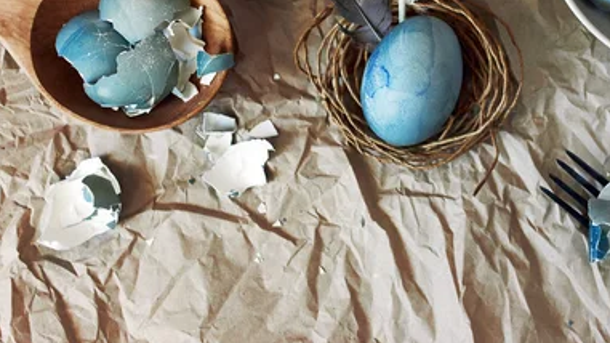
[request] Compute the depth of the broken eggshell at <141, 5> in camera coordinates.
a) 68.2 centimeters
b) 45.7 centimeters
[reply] b
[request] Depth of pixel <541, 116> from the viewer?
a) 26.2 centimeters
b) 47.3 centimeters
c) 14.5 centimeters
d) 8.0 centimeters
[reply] b
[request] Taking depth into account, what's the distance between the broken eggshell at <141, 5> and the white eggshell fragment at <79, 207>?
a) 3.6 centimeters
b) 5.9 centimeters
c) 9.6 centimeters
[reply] c
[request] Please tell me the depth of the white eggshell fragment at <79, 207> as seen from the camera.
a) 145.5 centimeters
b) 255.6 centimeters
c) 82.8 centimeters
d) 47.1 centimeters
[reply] d
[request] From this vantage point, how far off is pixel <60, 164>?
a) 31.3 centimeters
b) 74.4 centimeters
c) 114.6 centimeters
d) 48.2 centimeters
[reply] d
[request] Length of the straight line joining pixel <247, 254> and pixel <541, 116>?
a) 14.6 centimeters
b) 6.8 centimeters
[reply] a
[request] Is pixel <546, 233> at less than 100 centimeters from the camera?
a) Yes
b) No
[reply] a
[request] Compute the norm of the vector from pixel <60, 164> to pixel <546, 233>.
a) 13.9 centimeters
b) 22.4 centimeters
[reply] b
